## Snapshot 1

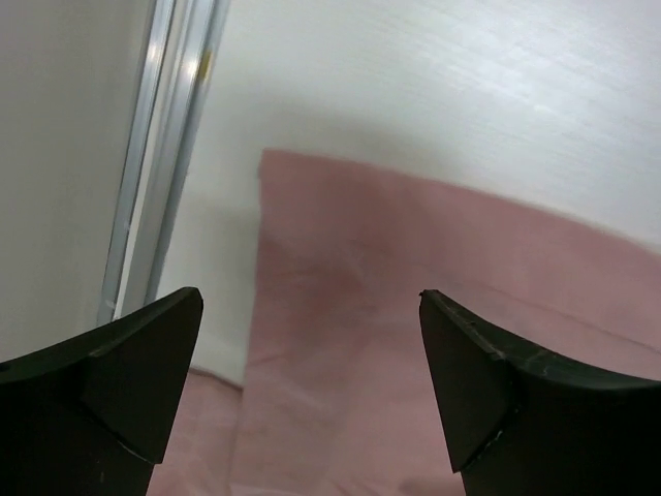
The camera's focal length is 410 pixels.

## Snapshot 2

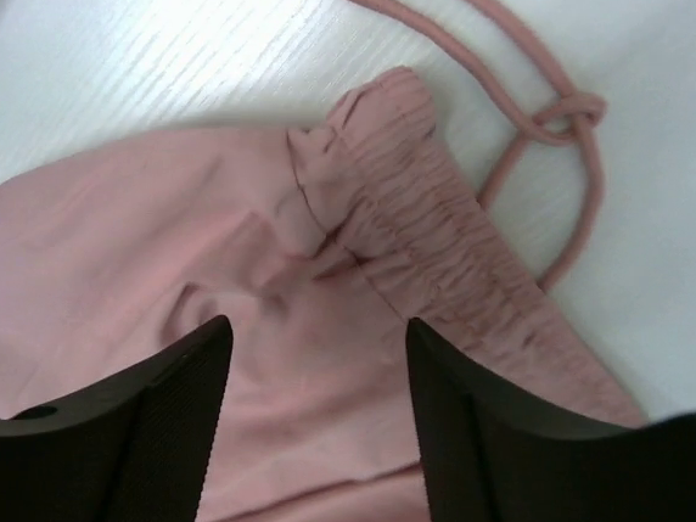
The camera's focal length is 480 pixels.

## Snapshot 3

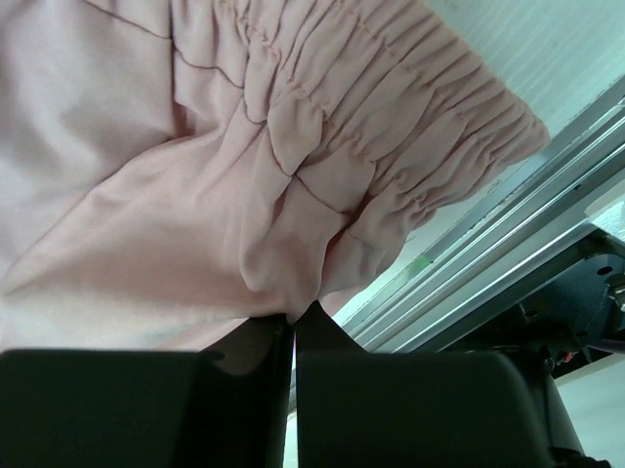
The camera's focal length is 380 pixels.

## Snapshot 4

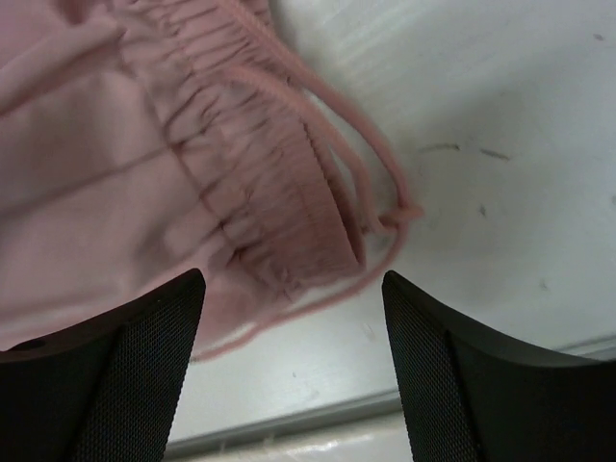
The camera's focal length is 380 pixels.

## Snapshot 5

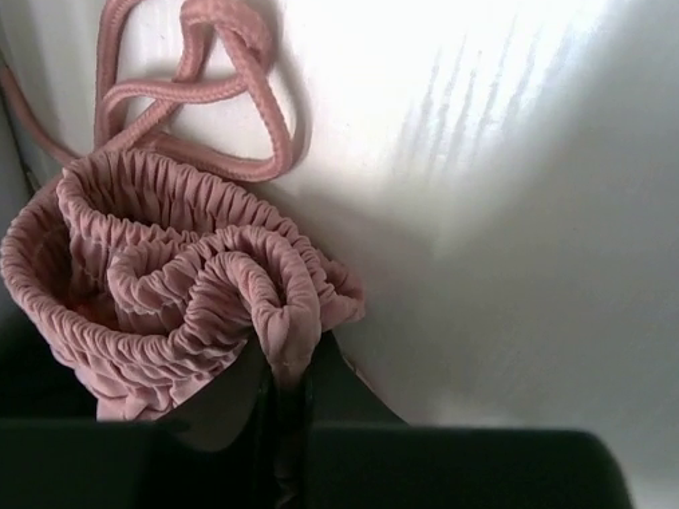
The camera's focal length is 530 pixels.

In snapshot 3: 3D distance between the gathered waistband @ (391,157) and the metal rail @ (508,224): 9cm
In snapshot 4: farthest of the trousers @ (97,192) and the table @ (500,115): the trousers
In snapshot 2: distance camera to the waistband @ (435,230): 17cm
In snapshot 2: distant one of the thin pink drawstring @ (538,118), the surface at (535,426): the thin pink drawstring @ (538,118)
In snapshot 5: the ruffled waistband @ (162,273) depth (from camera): 12cm
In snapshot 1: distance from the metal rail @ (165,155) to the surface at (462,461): 21cm
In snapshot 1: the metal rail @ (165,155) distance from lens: 23cm
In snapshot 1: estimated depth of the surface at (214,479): 30cm
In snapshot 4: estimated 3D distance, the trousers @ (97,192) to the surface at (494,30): 17cm
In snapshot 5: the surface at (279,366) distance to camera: 10cm
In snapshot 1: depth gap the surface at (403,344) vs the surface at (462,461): 13cm
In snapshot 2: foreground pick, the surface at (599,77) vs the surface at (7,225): the surface at (599,77)
